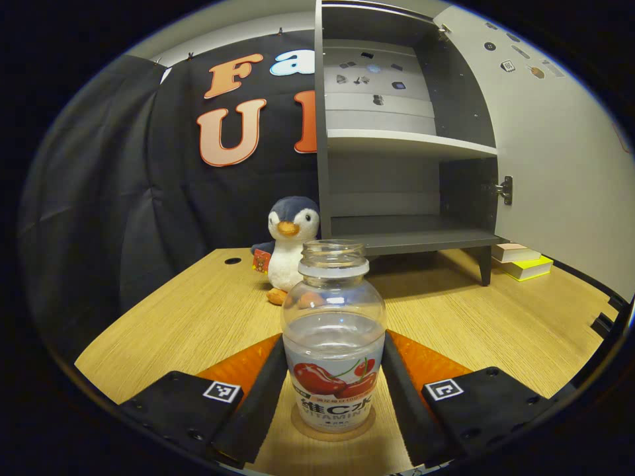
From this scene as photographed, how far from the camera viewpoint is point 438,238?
1.087 feet

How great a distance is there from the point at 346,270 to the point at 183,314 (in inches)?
15.58

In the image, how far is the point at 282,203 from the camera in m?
0.366

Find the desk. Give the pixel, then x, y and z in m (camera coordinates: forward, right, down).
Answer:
(478,317), at (0.268, 0.282, 0.160)

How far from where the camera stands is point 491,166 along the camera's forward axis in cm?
29.3

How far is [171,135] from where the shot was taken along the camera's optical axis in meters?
0.677

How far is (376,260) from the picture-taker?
574 millimetres

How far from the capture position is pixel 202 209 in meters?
0.780

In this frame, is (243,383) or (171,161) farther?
(171,161)

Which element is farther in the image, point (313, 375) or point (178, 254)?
point (178, 254)

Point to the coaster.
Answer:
[333, 436]

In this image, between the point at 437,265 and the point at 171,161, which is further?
the point at 171,161

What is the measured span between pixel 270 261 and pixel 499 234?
1.498 feet

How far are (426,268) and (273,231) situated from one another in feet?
1.296

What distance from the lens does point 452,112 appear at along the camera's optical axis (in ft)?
1.267

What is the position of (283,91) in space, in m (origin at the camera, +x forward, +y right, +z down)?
(0.634, -0.146, -0.651)

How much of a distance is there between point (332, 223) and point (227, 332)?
0.341 meters

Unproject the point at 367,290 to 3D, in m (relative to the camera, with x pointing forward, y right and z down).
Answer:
(0.115, 0.028, 0.034)

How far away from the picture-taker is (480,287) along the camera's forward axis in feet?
1.179
